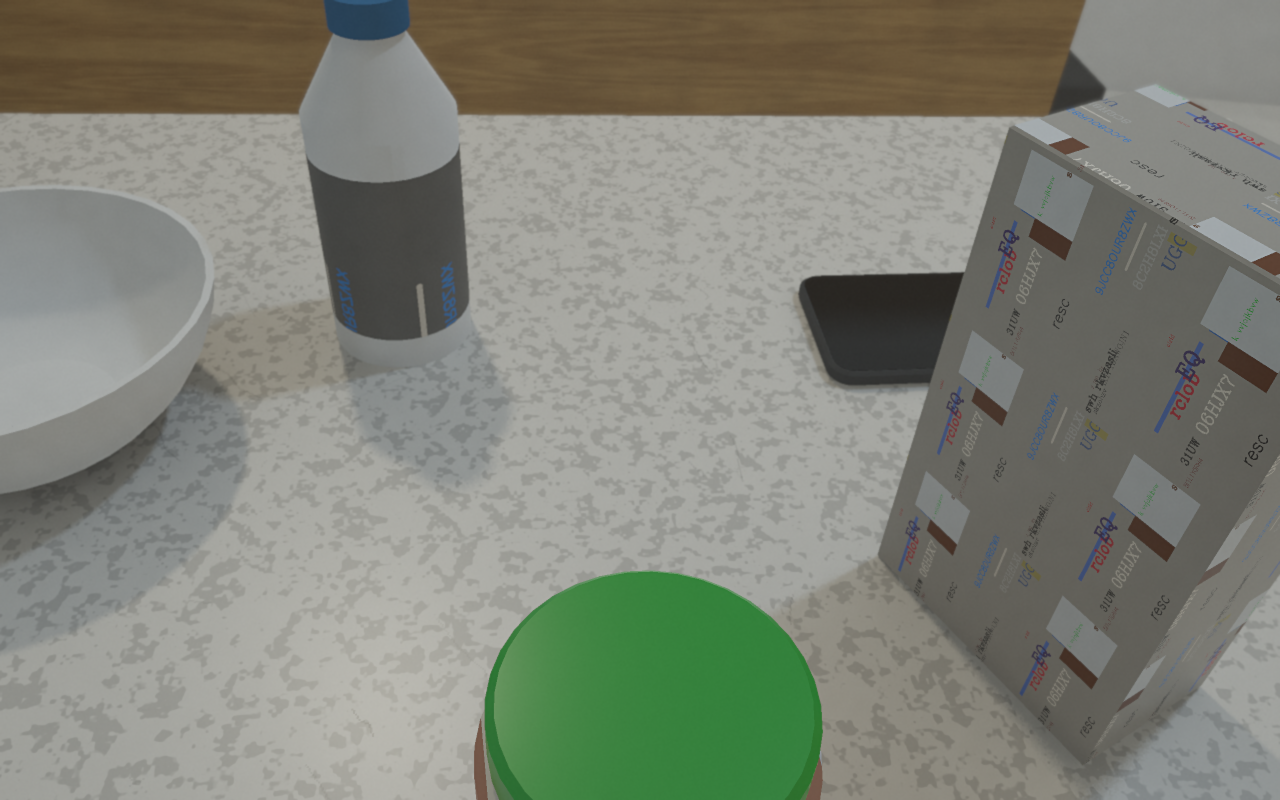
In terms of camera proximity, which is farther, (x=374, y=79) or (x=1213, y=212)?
(x=374, y=79)

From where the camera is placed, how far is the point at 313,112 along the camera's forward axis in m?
0.40

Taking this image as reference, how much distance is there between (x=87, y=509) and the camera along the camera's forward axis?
395 mm

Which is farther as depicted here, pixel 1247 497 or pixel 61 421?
pixel 61 421

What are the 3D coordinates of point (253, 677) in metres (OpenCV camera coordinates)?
(-0.125, 0.090, 0.345)

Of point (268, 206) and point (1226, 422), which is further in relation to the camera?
point (268, 206)

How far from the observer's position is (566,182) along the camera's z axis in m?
0.59

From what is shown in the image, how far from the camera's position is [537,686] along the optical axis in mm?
215

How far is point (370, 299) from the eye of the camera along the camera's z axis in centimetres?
44.0

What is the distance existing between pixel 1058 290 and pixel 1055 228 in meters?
0.02

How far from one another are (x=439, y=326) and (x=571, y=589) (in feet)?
0.81

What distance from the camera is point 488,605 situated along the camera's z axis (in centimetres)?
37.2

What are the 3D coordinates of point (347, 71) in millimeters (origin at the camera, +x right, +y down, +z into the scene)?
(-107, -120, 388)

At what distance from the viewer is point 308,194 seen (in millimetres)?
566

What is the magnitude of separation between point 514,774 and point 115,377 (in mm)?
321

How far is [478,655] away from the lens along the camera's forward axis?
0.36 metres

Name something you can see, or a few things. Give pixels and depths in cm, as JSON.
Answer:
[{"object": "box", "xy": [1105, 415], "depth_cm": 28.5}]

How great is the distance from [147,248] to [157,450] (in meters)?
0.09
